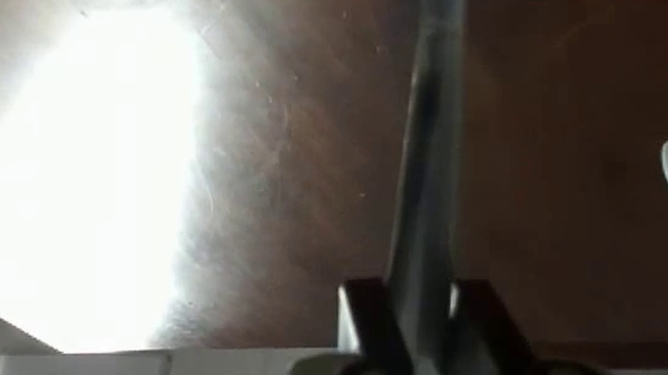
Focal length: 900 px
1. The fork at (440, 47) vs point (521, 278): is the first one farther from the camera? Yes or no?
No.
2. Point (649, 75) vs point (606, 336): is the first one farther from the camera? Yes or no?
No.
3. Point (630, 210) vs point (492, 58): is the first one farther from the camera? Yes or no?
Yes.
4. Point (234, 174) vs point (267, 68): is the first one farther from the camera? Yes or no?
Yes.
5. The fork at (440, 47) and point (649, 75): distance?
approx 297 millimeters
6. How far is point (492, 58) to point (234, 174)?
Roughly 201 millimeters.
